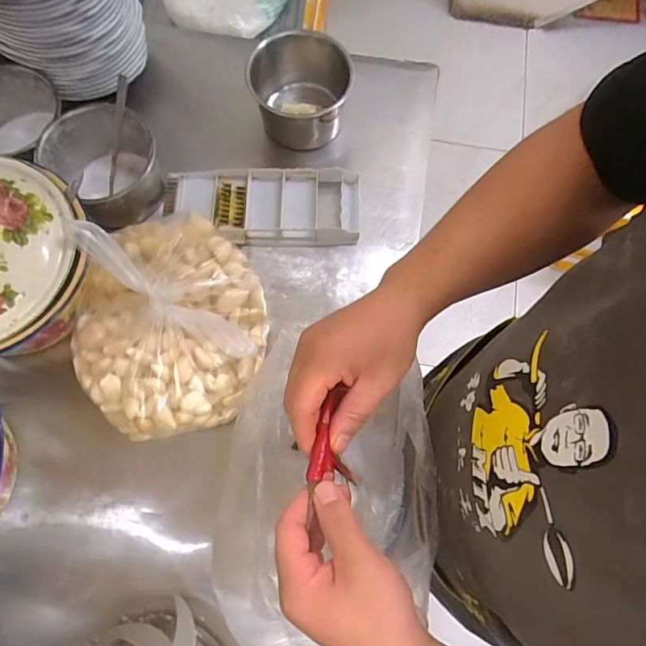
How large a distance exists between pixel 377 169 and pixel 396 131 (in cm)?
7.9

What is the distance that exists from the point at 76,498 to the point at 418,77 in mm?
769

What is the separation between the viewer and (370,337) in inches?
13.04

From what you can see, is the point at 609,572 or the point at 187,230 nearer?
the point at 609,572

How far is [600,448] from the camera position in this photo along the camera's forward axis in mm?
225

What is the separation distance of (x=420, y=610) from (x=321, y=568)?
0.137 meters

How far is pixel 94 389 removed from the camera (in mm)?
502

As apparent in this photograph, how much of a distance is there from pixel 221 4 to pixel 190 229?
55.4 cm

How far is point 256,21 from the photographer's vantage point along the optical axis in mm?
882

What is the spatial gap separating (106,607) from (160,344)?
397 mm

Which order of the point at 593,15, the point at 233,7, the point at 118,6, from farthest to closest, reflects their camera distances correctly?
the point at 593,15
the point at 233,7
the point at 118,6

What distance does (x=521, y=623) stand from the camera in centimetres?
28.2

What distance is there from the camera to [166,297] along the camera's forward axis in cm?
51.0

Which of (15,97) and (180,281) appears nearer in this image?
(180,281)

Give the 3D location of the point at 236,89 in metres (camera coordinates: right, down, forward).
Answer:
(-0.133, -0.363, 0.744)

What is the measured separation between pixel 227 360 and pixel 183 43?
0.567 m

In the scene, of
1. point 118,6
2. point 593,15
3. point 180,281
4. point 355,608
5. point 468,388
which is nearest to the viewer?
point 355,608

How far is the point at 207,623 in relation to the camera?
1.505 feet

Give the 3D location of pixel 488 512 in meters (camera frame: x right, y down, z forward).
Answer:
(0.109, 0.125, 0.303)

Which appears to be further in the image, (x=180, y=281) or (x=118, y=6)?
(x=118, y=6)

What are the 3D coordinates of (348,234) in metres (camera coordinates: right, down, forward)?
(0.033, -0.111, 0.595)

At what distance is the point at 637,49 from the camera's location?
1.870m

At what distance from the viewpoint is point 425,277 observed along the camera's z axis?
351 millimetres
